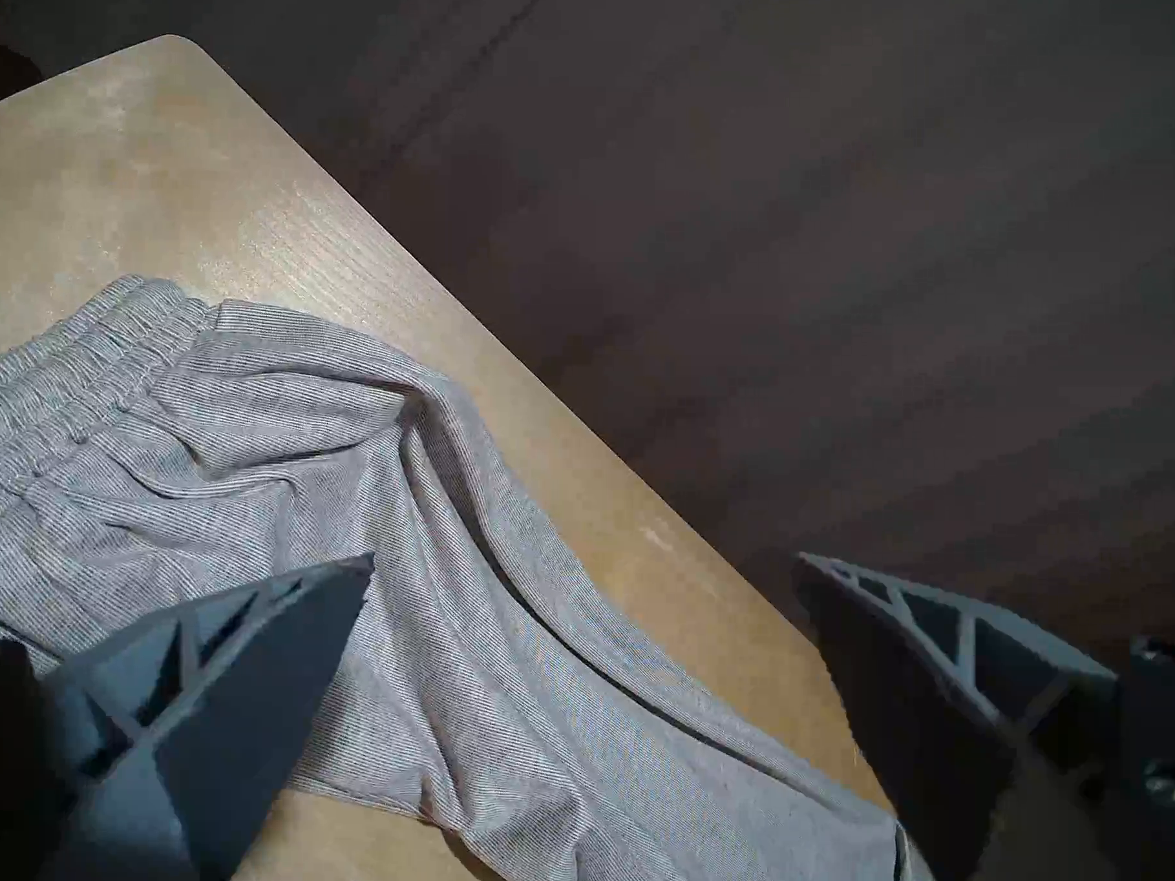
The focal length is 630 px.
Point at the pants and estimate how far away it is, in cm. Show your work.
Pixel: (490, 652)
Endpoints: (351, 800), (514, 480)
Size in pixels = sqrt((514 - 351)^2 + (800 - 480)^2) = 359 px
Real size ≈ 17.3 cm
Depth = focal length * real size / size in pixels = 630 * 17.3 / 359 = 30.4 cm
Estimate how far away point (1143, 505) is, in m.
1.04
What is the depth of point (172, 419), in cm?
22.7
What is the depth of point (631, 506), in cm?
50.7
